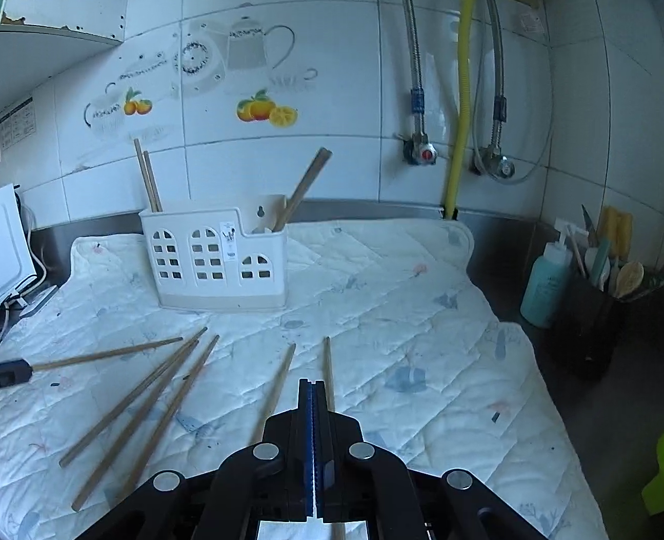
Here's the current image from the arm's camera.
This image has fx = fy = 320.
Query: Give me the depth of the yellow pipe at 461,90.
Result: Somewhere near 40 centimeters.
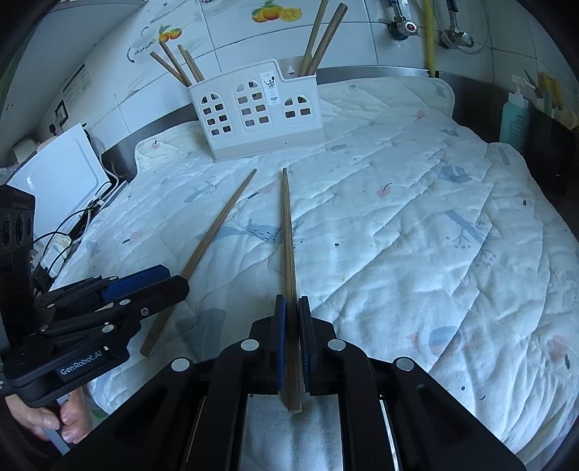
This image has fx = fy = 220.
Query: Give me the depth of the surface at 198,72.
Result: Somewhere near 27 centimeters.
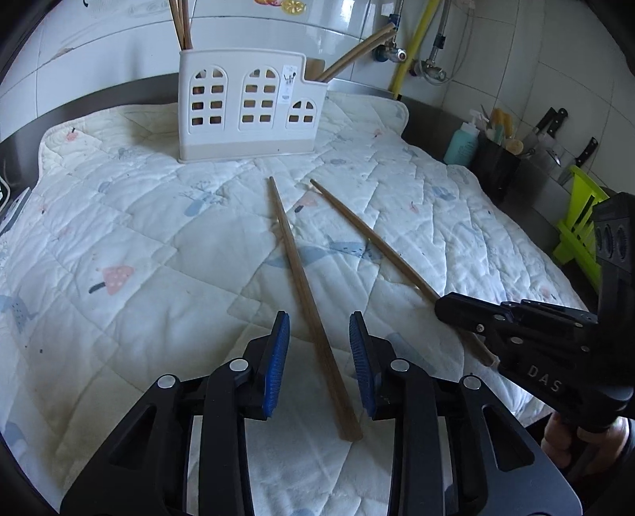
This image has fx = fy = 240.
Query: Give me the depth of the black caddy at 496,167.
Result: Somewhere near 41 centimeters.
